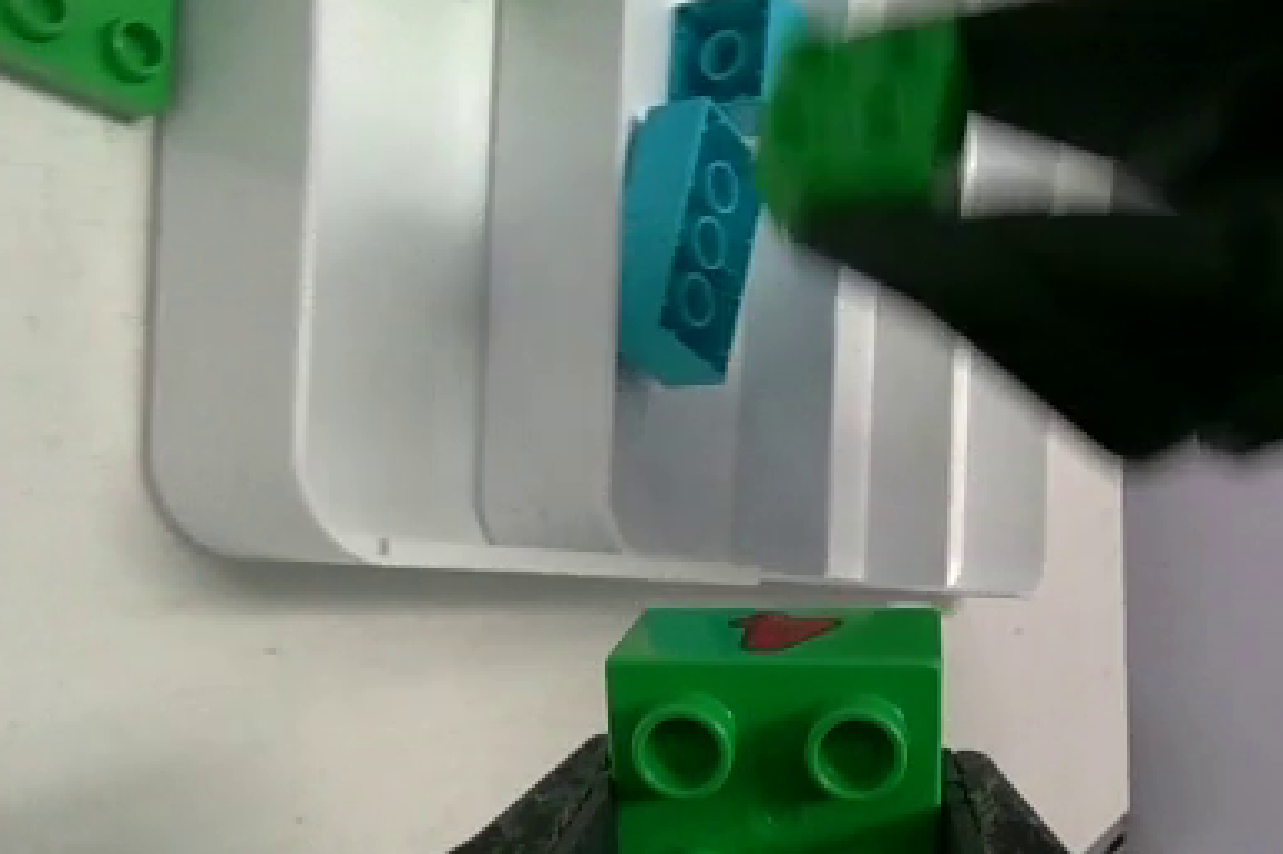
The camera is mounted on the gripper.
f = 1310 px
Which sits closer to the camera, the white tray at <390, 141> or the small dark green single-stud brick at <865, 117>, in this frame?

the small dark green single-stud brick

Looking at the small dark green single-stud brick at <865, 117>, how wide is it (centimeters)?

around 3.3 cm

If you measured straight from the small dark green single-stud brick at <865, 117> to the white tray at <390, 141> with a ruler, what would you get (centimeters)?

around 11.6 cm

